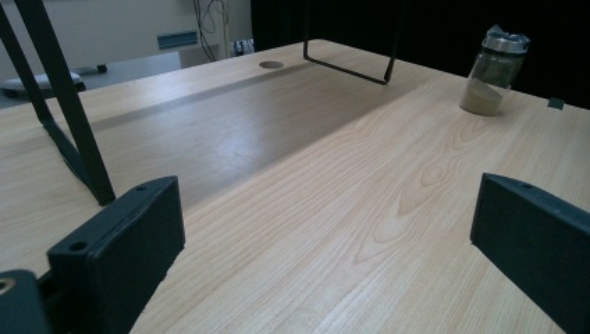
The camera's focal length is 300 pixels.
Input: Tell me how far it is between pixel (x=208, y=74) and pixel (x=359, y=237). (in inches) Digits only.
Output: 18.7
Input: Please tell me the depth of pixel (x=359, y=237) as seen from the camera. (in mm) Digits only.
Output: 270
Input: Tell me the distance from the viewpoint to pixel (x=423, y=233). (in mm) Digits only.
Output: 279
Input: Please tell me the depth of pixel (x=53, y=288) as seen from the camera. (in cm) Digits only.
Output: 5.7
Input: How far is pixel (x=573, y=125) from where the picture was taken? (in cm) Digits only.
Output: 49.1
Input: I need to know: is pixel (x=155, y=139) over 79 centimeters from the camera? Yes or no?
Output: no
